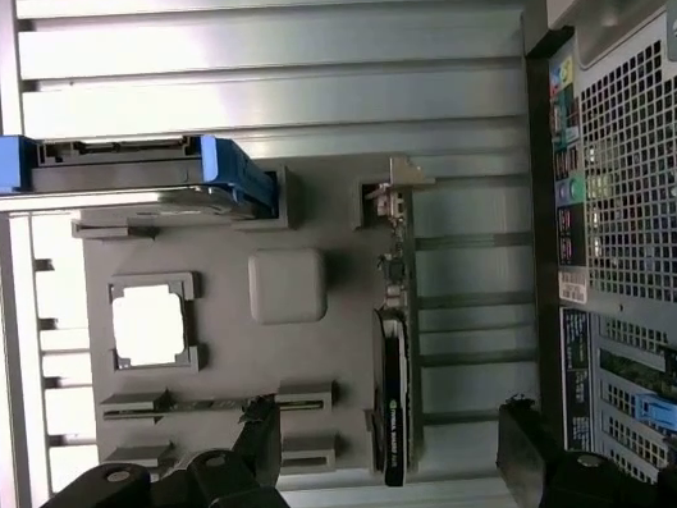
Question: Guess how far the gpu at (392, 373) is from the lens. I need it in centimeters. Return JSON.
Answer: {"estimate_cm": 25.9}

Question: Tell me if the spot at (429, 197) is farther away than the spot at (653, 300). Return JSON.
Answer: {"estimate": true}

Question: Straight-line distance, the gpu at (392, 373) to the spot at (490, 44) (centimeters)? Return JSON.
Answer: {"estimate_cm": 22.7}

